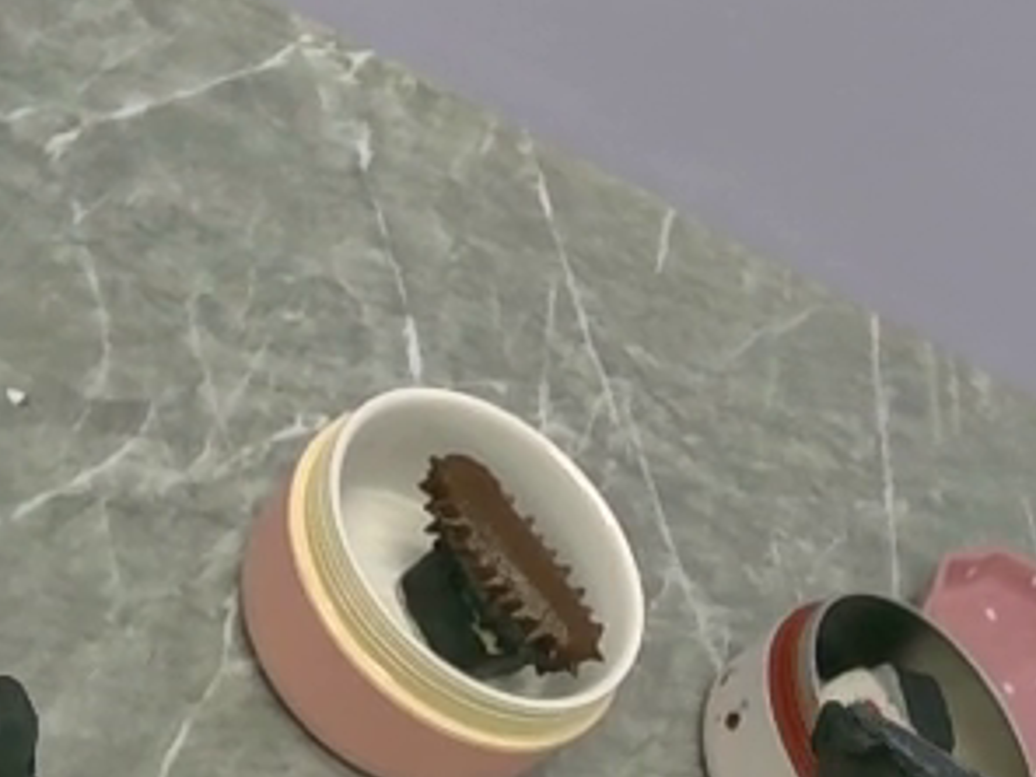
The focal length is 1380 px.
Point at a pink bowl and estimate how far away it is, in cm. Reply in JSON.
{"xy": [372, 659], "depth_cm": 36.2}
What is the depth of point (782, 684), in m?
0.454
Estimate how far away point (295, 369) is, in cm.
47.5
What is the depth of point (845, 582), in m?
0.601
